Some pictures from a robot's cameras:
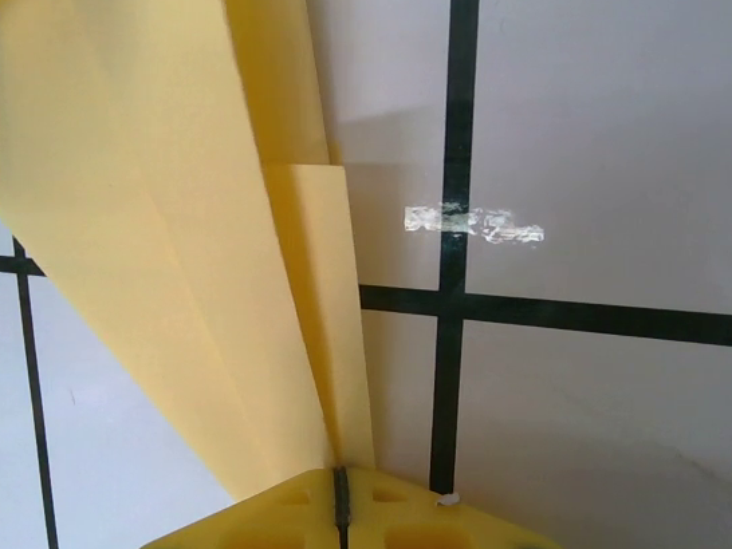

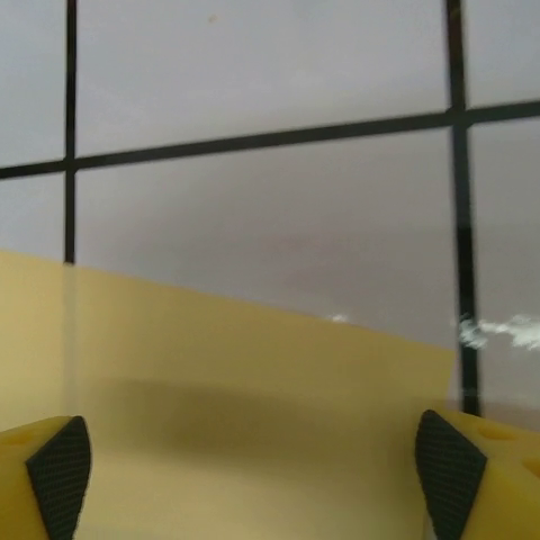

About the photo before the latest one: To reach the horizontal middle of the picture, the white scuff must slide left.
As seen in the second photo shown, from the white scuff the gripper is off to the left.
